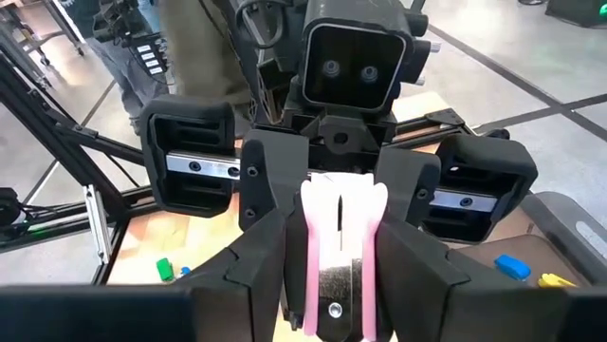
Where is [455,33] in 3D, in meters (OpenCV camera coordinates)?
(1.509, -1.334, 2.996)

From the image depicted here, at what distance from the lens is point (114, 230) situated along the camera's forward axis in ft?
2.066

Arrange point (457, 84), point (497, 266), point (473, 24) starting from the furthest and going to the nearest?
point (473, 24), point (457, 84), point (497, 266)

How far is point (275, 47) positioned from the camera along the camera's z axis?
208 mm

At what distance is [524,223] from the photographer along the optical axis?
448 millimetres

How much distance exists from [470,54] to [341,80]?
300.5 centimetres

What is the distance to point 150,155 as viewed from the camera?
15.1cm

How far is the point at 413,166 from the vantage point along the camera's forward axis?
13.3 cm

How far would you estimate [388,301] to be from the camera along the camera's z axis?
0.089 meters

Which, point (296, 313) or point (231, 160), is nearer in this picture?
point (296, 313)

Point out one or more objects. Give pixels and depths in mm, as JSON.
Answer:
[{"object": "pink stapler", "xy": [342, 256], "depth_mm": 95}]

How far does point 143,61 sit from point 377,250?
6.480 feet

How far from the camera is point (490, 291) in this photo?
5.4 centimetres

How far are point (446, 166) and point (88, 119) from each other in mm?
3507

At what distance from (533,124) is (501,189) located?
2.137 meters

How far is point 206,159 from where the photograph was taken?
0.156 meters

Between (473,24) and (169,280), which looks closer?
(169,280)

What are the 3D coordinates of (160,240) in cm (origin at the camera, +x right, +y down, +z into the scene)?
(-27.1, 13.6, 59.0)
